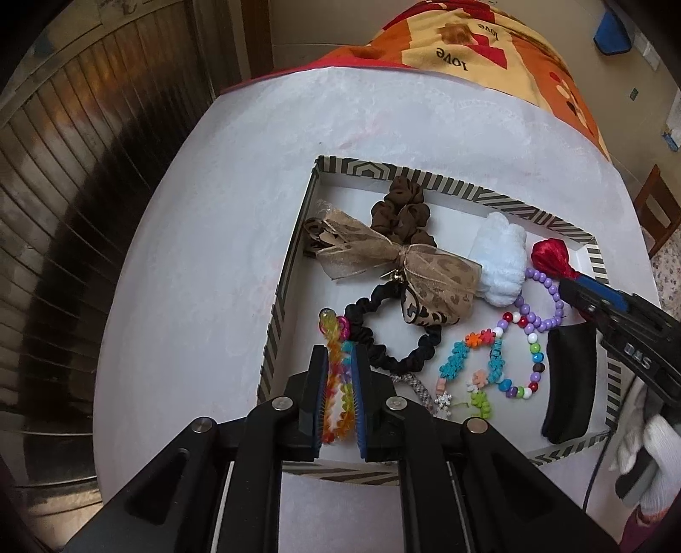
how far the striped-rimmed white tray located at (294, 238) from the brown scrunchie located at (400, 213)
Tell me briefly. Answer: I get 8.7 centimetres.
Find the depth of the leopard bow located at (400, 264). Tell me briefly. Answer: Maybe 17.4 centimetres.
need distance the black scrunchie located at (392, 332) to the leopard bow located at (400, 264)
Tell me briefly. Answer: Somewhere around 4.8 centimetres.
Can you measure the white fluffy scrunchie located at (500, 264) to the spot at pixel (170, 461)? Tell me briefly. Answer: 21.3 centimetres or so.
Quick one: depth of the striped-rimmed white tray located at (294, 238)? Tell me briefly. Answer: That's 16.7 centimetres.
